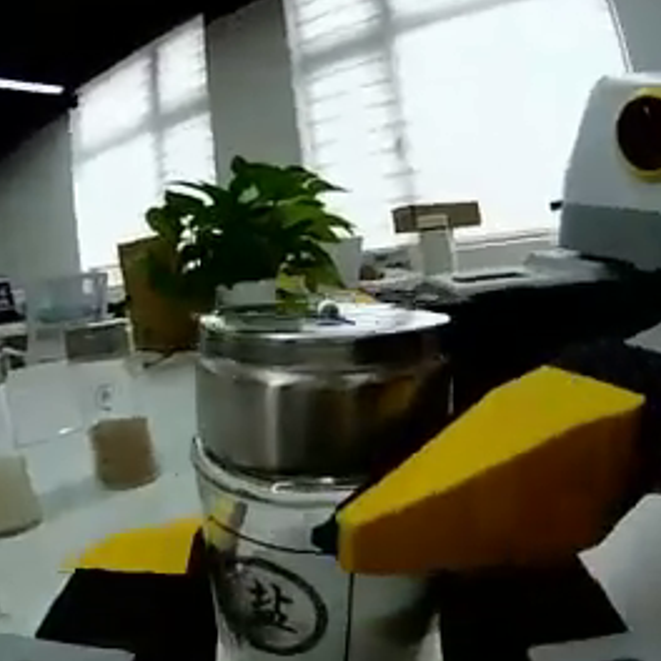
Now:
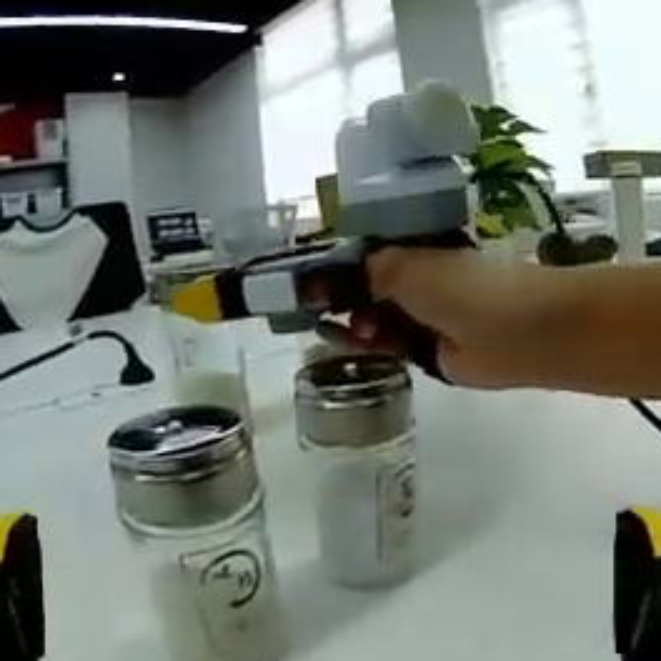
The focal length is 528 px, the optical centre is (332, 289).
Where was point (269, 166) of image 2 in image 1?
[81, 232]
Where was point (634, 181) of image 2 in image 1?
[442, 232]
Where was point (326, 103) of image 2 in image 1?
[138, 167]
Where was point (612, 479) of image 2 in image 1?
hidden
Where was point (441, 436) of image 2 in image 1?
hidden
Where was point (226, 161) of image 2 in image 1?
[39, 228]
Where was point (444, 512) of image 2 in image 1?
hidden
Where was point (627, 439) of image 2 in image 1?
hidden
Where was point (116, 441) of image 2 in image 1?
out of view
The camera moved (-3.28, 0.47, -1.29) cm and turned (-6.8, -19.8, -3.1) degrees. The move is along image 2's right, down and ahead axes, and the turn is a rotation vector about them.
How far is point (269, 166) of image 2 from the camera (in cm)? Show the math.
Match in image 1: (81, 232)
Lens distortion: too large to triangulate
Depth ~ 435.3 cm
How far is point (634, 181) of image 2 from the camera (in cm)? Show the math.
Match in image 1: (442, 232)
Lens distortion: too large to triangulate
Depth ~ 96.4 cm
